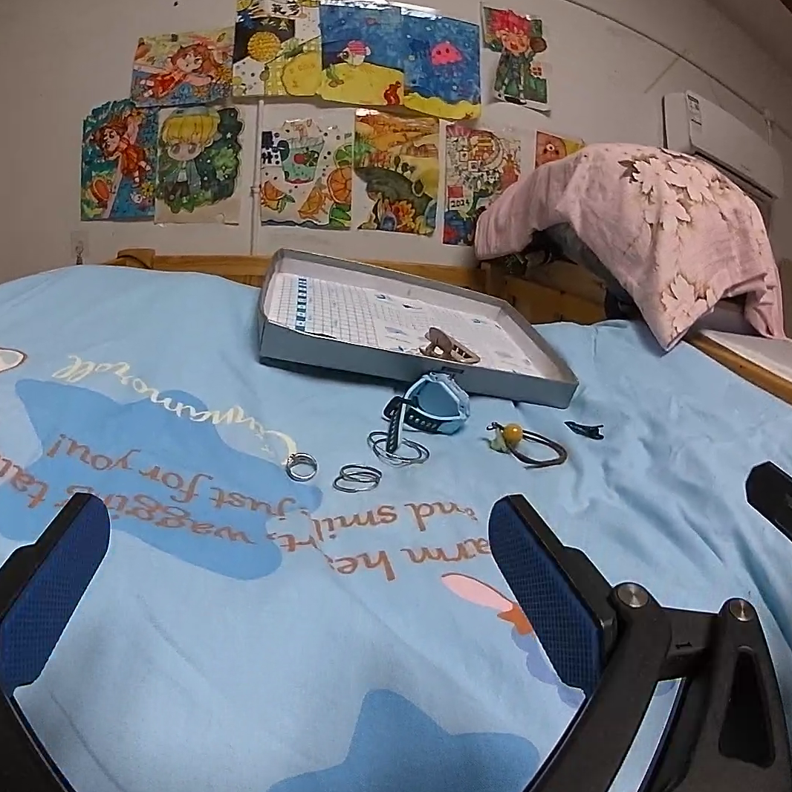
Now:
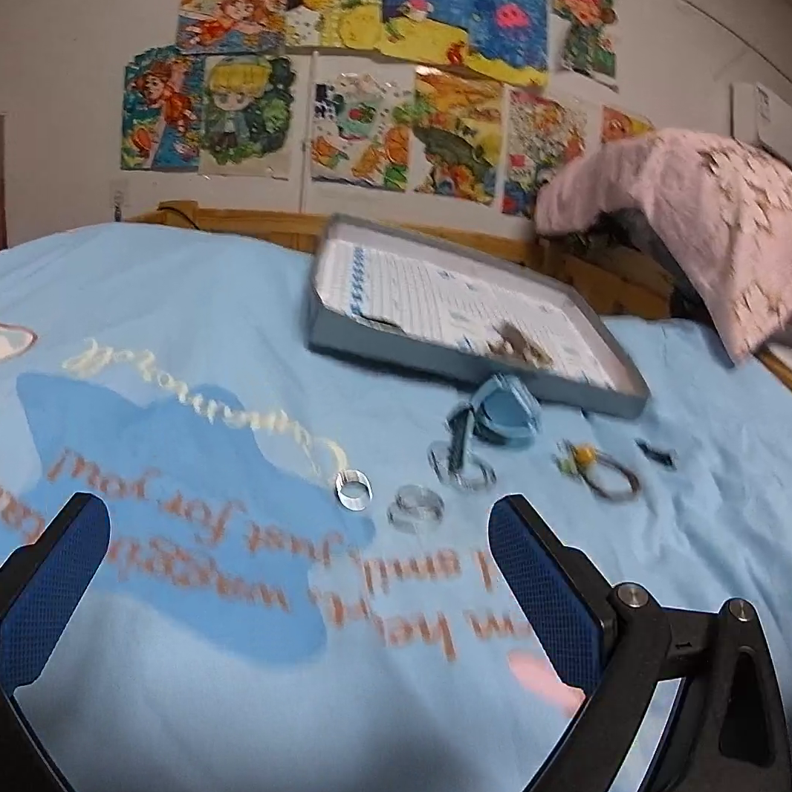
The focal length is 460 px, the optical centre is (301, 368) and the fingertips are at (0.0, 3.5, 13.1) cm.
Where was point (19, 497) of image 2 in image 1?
[25, 468]
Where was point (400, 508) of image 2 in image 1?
[344, 480]
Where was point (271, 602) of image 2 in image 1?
[236, 539]
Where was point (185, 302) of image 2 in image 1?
[152, 327]
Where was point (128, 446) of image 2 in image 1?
[113, 433]
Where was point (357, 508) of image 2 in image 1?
[306, 479]
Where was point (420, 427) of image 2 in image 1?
[361, 419]
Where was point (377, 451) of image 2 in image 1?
[323, 438]
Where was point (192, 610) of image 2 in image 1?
[172, 542]
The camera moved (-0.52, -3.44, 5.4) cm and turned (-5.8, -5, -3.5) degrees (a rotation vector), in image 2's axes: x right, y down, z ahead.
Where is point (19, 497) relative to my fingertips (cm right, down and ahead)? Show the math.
Same point in image 1: (25, 468)
Lens distortion: too large to triangulate
Depth by eye: about 17.2 cm
Right of the camera: about -12.6 cm
Down from the camera: about 5.8 cm
From the fingertips = (right, down, depth) - fingertips = (-12.6, 5.8, 17.2) - (0.0, 3.5, 13.1) = (-12.6, 2.3, 4.1) cm
Between the fingers? no
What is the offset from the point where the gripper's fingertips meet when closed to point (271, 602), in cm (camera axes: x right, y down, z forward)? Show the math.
Same point in image 1: (236, 539)
Lens distortion: too large to triangulate
Depth by eye: about 16.8 cm
Right of the camera: about -1.2 cm
Down from the camera: about 9.5 cm
From the fingertips = (right, down, depth) - fingertips = (-1.2, 9.5, 16.8) - (0.0, 3.5, 13.1) = (-1.2, 6.0, 3.7) cm
Between the fingers? no
